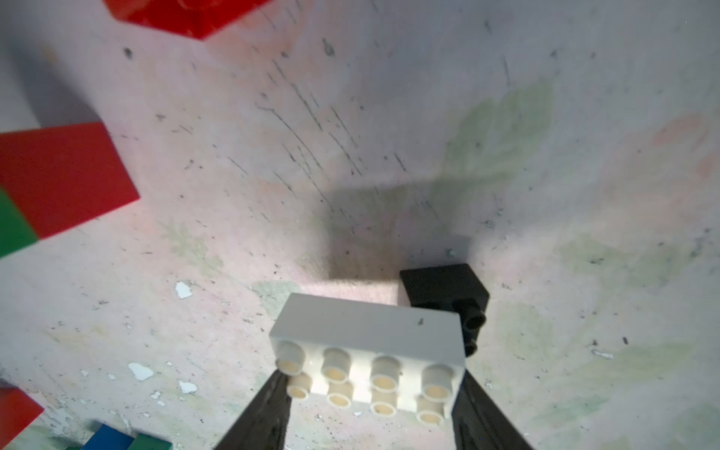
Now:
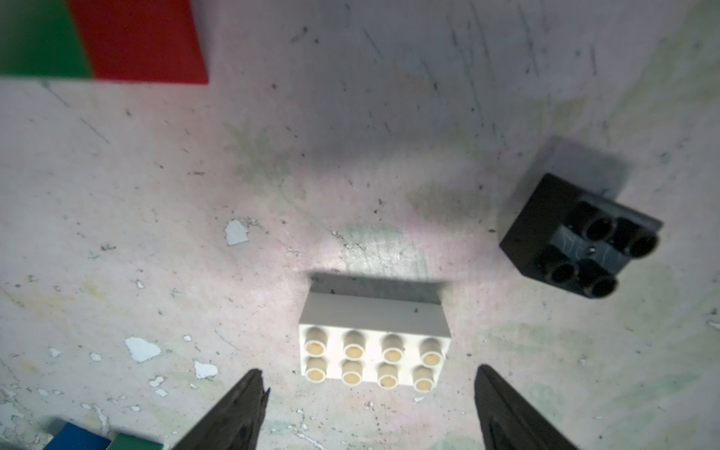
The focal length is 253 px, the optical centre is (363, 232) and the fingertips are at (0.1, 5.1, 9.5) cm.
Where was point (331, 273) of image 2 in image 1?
[257, 317]
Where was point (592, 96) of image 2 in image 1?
[409, 185]
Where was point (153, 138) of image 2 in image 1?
[115, 232]
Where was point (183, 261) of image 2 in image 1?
[153, 310]
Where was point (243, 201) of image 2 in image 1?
[181, 269]
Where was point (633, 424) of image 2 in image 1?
[563, 442]
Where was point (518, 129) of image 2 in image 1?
[360, 211]
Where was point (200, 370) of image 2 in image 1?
[184, 387]
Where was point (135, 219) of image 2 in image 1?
[116, 283]
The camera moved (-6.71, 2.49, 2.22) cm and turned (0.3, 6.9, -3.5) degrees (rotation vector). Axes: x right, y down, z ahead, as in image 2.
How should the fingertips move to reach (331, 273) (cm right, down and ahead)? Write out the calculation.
Same point in image 1: (257, 317)
Lens distortion: small
Without the rotation = (257, 317) rotated by (-0.3, -6.9, 3.5) degrees = (213, 316)
Parallax in x = 213 - 331 = -118 px
Pixels from centre = 213 - 363 = -150 px
Depth = (focal length * move right - pixels from centre * move ahead) / parallax = (253 * (-6.71) - (-150) * 2.22) / (-118) = (-1697.63 - (-333)) / (-118) = -1364.63 / (-118) = 11.6 cm
Right of the camera = (x - centre x) * depth / focal length = (331 - 363) * 11.6 / 253 = -1.5 cm
Down from the camera = (y - centre y) * depth / focal length = (273 - 232) * 11.6 / 253 = 1.9 cm
From the fingertips = (right, down, depth) - fingertips = (-1.5, 1.9, 11.6) - (0.1, 5.1, 9.5) = (-1.6, -3.2, 2.1) cm
Between the fingers? no
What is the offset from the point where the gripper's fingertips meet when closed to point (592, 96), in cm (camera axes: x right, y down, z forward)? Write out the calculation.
Same point in image 1: (409, 185)
Lens distortion: small
Without the rotation = (409, 185) rotated by (-0.3, -6.9, 3.5) degrees = (381, 189)
Parallax in x = 381 - 592 = -211 px
Pixels from centre = 381 - 363 = 18 px
Depth = (focal length * move right - pixels from centre * move ahead) / parallax = (253 * (-6.71) - 18 * 2.22) / (-211) = (-1697.63 - 39.96) / (-211) = -1737.59 / (-211) = 8.2 cm
Right of the camera: about 7.5 cm
Down from the camera: about -4.2 cm
From the fingertips = (right, down, depth) - fingertips = (7.5, -4.2, 8.2) - (0.1, 5.1, 9.5) = (7.4, -9.3, -1.3) cm
Between the fingers? no
